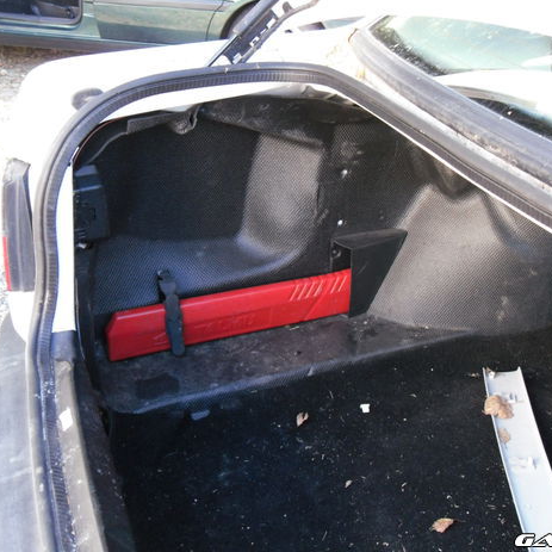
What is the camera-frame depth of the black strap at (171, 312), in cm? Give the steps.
Edges: (165, 269), (179, 355)
True size parallel to the image plane ~ 14.2 cm
Size in the image = sqrt((179 - 165)**2 + (355 - 269)**2) = 87 px
Focal length ~ 770 px
Distance = focal length * true size / size in the image = 770 * 14.2 / 87 = 125.7 cm
